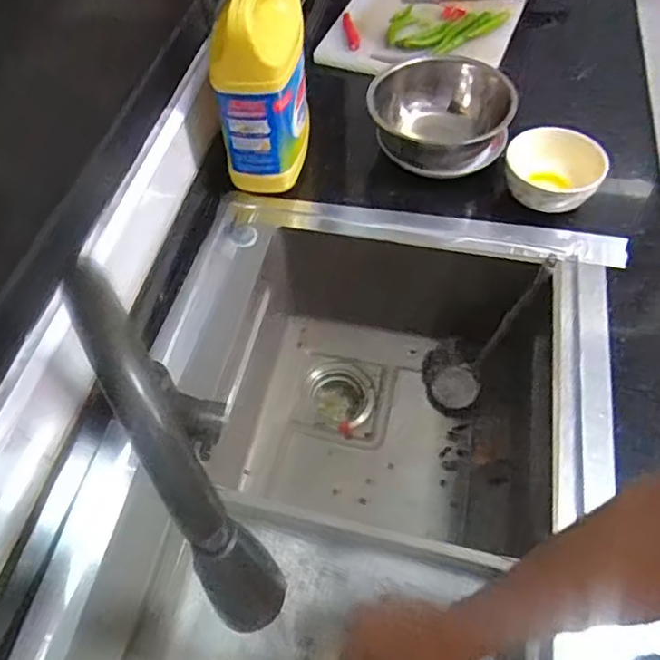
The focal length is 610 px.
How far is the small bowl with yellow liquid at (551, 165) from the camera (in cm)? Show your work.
Edges: (504, 169), (609, 169)
Actual size ≈ 13.6 cm
Size in the image = 609 - 504 = 105 px
Distance from the camera = focal length * actual size / size in the image = 610 * 13.6 / 105 = 79.0 cm
